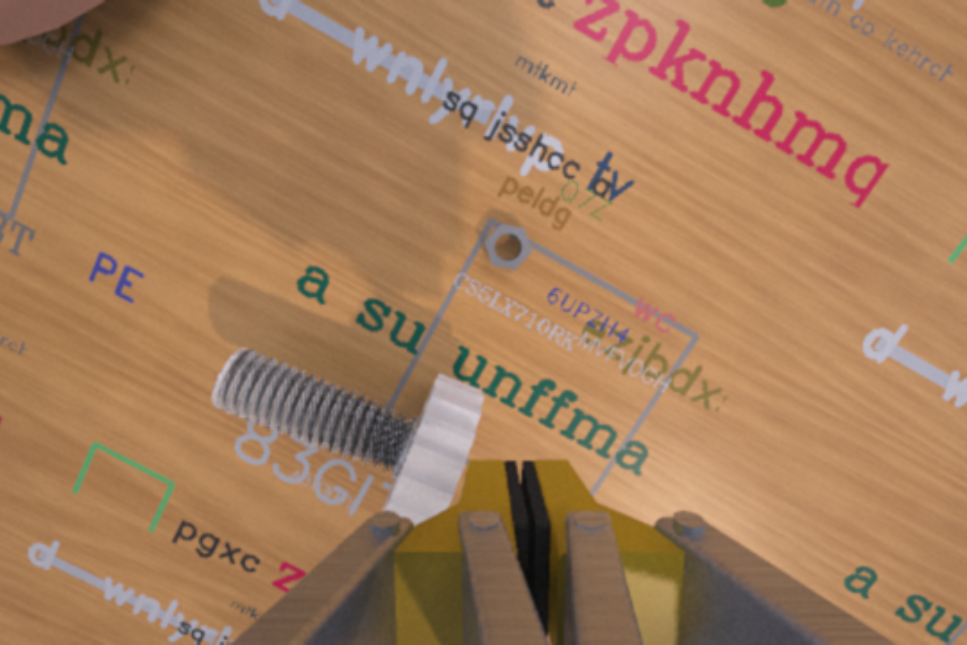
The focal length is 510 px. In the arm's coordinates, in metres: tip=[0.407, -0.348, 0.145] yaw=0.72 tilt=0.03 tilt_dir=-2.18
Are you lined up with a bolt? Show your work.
Bolt: at (360, 427)
Going straight down, the gripper lands at: (506, 398)
Error right in the image ~ -0.043 m
Error up in the image ~ 0.003 m
Image right, in the arm's axes = (cos(yaw), sin(yaw)) = (cos(0.72), sin(0.72)) = (0.752, 0.659)
Image up, in the arm's axes = (-sin(yaw), cos(yaw)) = (-0.659, 0.752)
Move = error right * image right + error up * image up = -0.043 * (0.752, 0.659) + 0.003 * (-0.659, 0.752) = (-0.034, -0.026) m
Goal = tip + move = (0.407, -0.348) + (-0.034, -0.026) = (0.373, -0.374) m
Distance to move = sqrt((-0.034)**2 + (-0.026)**2) = 0.043 m
Lined up (within 0.02 m)? 0.043 >= 0.02, so no
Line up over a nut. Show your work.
Nut: at (518, 257)
Going straight down, the gripper lands at: (506, 398)
Error right in the image ~ 0.003 m
Error up in the image ~ 0.049 m
Image right, in the arm's axes = (cos(yaw), sin(yaw)) = (cos(0.72), sin(0.72)) = (0.752, 0.659)
Image up, in the arm's axes = (-sin(yaw), cos(yaw)) = (-0.659, 0.752)
Move = error right * image right + error up * image up = 0.003 * (0.752, 0.659) + 0.049 * (-0.659, 0.752) = (-0.030, 0.039) m
Goal = tip + move = (0.407, -0.348) + (-0.030, 0.039) = (0.377, -0.309) m
Distance to move = sqrt((-0.030)**2 + 0.039**2) = 0.049 m
Already lined up (within 0.02 m)? 0.049 >= 0.02, so no
